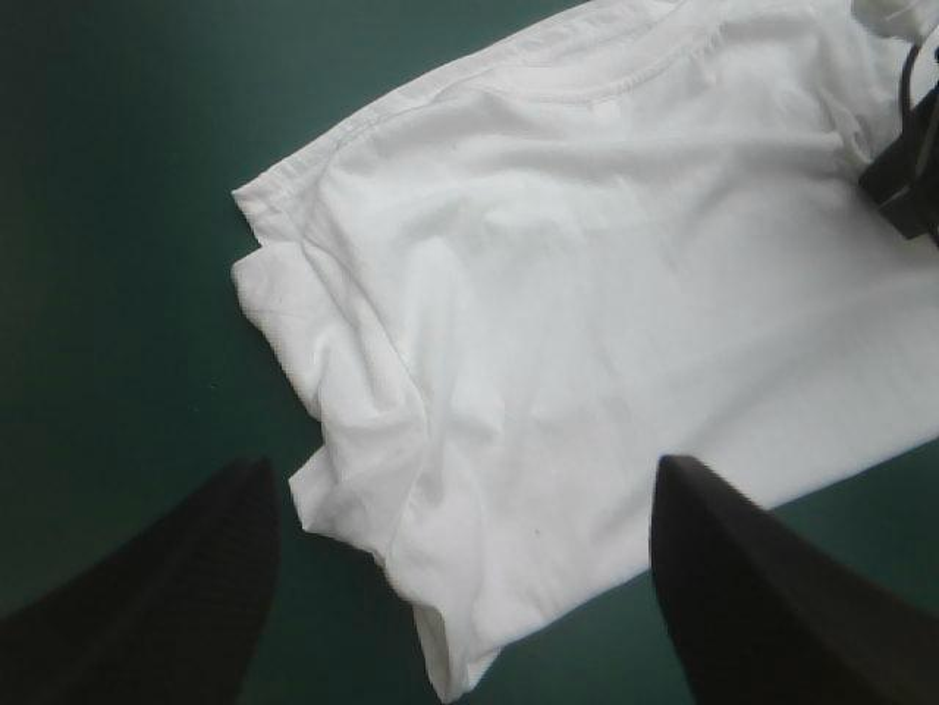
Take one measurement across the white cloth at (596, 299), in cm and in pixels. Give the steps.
Real span ~ 37.1 cm
Edge pixels: (313, 455), (891, 139)
Span in pixels = sqrt((891 - 313)**2 + (455 - 139)**2) = 659 px
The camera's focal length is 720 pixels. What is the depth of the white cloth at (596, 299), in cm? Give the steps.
Depth = focal length * real span / span in pixels = 720 * 37.1 / 659 = 40.5 cm
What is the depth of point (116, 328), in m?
0.377
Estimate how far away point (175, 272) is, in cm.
38.5
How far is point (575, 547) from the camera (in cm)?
35.9
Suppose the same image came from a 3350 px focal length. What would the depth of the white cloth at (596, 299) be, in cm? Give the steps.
Depth = focal length * real span / span in pixels = 3350 * 37.1 / 659 = 188.6 cm
